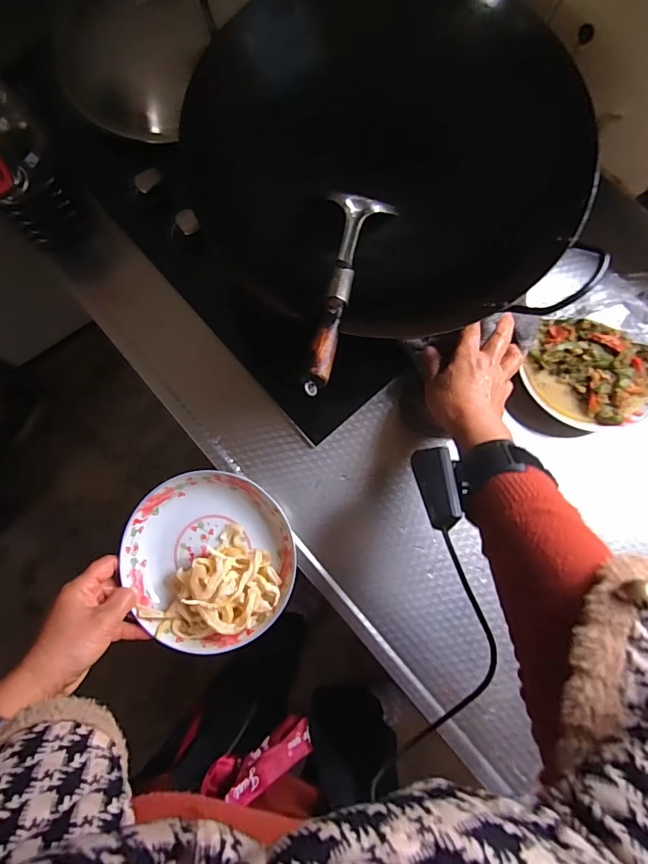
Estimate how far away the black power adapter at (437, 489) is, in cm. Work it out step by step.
Edges: (426, 447), (450, 529)
Real span ≈ 7.6 cm
Apparent span = √((450 - 426)² + (529 - 447)²) = 85 px
Focal length ≈ 440 px
Distance from the camera = focal length · real span / apparent span = 440 · 7.6 / 85 = 39.3 cm
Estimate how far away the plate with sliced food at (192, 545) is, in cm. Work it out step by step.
Edges: (206, 470), (206, 655)
Real span ≈ 18.4 cm
Apparent span = 655 - 470 = 185 px
Distance from the camera = focal length · real span / apparent span = 440 · 18.4 / 185 = 43.8 cm
